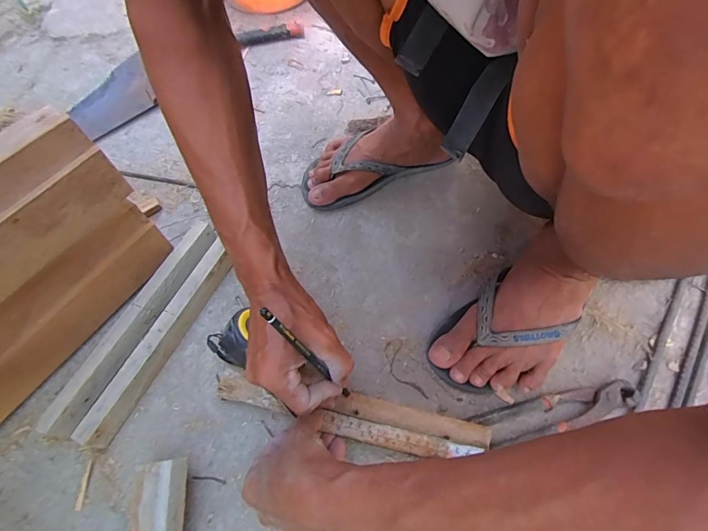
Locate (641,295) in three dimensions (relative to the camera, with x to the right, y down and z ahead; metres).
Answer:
(0.364, 0.038, 0.476)

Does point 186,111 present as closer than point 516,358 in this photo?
Yes

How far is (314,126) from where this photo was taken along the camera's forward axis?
0.657 m

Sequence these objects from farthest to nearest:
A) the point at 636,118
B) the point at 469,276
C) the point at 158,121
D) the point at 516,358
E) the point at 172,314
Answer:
the point at 158,121
the point at 469,276
the point at 172,314
the point at 516,358
the point at 636,118

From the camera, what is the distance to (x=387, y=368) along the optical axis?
1.488ft

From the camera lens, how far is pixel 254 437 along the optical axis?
422mm

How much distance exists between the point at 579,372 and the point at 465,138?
0.997 feet

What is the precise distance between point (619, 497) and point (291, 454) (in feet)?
0.749

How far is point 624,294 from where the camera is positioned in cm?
47.6

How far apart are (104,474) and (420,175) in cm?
55.8

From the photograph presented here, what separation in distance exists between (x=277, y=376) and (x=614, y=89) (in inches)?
12.09

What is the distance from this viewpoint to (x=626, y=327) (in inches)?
18.05

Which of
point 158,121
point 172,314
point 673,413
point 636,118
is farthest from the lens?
point 158,121

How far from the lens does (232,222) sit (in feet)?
1.112

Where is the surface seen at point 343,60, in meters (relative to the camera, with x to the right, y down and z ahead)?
(-0.021, -0.402, 0.736)

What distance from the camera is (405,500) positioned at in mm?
228

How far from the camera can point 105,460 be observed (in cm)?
41.0

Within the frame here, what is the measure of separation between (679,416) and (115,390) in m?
0.481

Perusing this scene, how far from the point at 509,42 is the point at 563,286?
0.879 ft

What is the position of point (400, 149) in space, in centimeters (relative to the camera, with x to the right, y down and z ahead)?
(6.5, -16.2, 52.4)

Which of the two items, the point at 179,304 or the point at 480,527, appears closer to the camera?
the point at 480,527

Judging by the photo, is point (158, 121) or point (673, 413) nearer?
point (673, 413)

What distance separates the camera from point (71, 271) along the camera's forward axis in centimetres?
43.0
